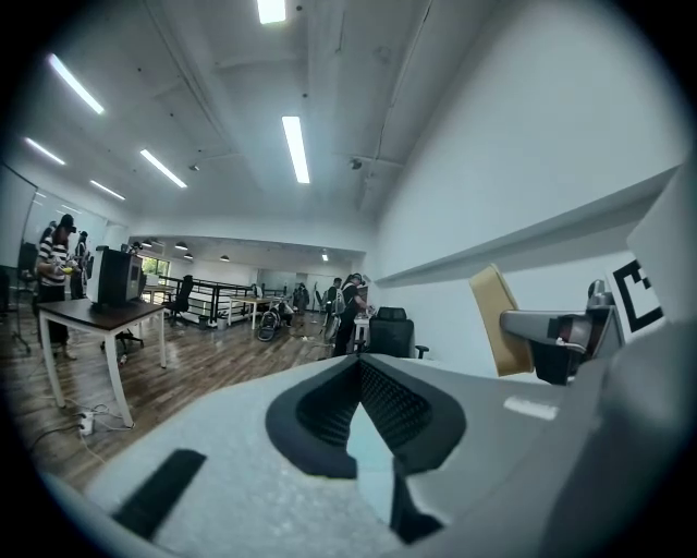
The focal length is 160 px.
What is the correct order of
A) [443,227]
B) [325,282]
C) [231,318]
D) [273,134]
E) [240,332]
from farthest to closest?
[325,282]
[231,318]
[240,332]
[273,134]
[443,227]

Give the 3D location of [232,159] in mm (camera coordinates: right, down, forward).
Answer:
(-2287, -2286, 2356)

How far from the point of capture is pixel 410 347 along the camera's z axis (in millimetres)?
1784

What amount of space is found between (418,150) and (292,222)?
116.24 inches

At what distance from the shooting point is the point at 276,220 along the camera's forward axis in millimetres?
3559

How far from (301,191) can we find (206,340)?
361.1 cm

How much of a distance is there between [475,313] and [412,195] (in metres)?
1.522

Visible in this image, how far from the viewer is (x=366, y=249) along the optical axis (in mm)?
3717

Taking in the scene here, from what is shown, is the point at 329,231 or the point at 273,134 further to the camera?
the point at 329,231

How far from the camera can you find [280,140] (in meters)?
2.034

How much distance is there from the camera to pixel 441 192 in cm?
122.0

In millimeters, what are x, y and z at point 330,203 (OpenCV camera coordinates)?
(-488, -1778, 3696)

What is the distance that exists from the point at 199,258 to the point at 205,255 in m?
0.281

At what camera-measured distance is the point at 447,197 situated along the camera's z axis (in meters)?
1.149

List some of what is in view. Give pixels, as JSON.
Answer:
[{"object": "container", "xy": [498, 319]}]

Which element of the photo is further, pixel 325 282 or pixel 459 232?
pixel 325 282

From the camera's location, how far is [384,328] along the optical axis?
187.8cm

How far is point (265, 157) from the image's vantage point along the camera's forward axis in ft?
7.836
